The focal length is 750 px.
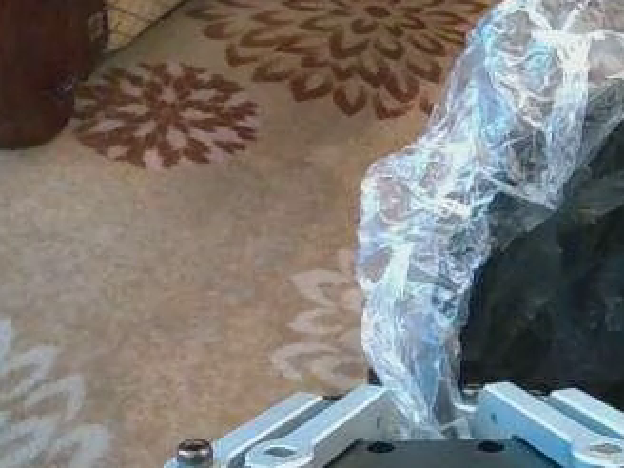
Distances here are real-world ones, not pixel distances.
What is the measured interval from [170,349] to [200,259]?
0.369 ft

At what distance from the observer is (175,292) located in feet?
2.37

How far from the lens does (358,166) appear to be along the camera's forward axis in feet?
2.92

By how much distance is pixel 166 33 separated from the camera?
1.06 m

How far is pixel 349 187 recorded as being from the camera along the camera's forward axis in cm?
86.0

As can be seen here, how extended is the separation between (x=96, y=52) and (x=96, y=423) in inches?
17.89

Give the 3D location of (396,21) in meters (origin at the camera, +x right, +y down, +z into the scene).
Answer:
(0.136, -0.338, 1.173)

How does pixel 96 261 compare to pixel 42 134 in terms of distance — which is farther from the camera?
pixel 42 134

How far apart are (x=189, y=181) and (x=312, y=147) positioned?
16.0 cm

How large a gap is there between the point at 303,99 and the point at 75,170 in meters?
0.31

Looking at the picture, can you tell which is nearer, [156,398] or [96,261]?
[156,398]

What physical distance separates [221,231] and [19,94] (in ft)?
0.80

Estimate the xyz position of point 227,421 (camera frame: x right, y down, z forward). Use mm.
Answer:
(-67, 151, 623)

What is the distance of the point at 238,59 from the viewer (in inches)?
40.79

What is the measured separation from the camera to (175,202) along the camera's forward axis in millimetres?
813

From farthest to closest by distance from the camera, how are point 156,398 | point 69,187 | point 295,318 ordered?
point 69,187 → point 295,318 → point 156,398

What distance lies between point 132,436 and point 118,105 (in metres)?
0.46

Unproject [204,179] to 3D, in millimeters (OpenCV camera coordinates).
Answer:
(-117, -61, 844)

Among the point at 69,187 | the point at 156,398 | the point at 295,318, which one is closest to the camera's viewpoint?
the point at 156,398

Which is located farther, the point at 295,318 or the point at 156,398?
the point at 295,318

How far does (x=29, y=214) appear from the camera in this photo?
2.555ft

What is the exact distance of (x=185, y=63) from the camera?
101.2cm

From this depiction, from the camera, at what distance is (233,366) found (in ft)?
2.19
